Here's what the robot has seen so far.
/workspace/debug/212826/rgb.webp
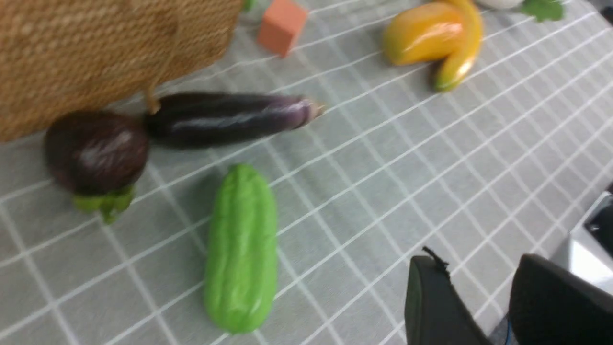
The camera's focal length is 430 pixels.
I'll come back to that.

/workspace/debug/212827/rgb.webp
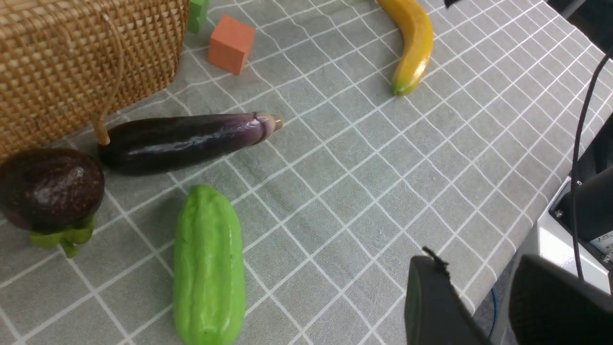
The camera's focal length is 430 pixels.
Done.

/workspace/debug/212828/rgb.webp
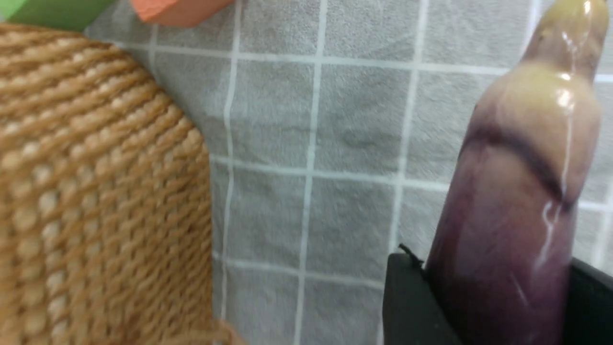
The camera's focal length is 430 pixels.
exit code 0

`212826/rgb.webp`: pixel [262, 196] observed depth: 30.1 centimeters
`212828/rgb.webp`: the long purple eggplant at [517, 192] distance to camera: 8.6 centimeters
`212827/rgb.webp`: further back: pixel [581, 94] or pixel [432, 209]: pixel [581, 94]
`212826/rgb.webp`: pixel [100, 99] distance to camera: 32.6 centimeters
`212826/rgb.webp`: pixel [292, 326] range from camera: 31.4 centimeters
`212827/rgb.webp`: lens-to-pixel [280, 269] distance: 35.5 centimeters
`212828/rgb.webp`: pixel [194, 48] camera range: 19.6 centimeters
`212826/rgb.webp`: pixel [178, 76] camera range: 36.8 centimeters
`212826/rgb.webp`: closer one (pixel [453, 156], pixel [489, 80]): pixel [453, 156]
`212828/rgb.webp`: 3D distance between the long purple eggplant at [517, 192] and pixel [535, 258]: 1.3 centimeters
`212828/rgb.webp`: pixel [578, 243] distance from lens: 16.2 centimeters
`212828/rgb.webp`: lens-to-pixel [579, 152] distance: 8.3 centimeters
